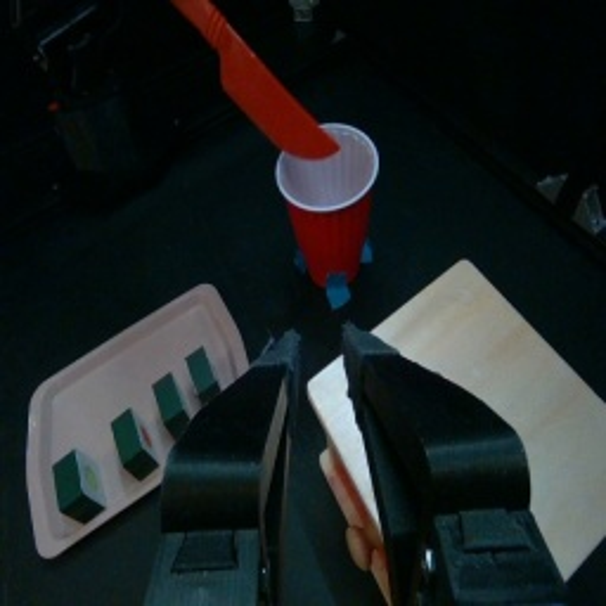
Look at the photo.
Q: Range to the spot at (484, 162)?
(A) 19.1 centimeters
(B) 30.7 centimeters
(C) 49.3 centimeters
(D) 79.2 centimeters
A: (C) 49.3 centimeters
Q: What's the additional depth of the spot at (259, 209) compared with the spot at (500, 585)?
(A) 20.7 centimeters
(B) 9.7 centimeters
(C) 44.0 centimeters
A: (C) 44.0 centimeters
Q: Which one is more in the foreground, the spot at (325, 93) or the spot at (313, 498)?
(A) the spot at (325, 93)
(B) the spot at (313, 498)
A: (B) the spot at (313, 498)
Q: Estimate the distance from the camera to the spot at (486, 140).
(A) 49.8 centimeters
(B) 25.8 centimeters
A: (A) 49.8 centimeters
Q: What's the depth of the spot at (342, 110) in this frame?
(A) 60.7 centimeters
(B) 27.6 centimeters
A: (A) 60.7 centimeters
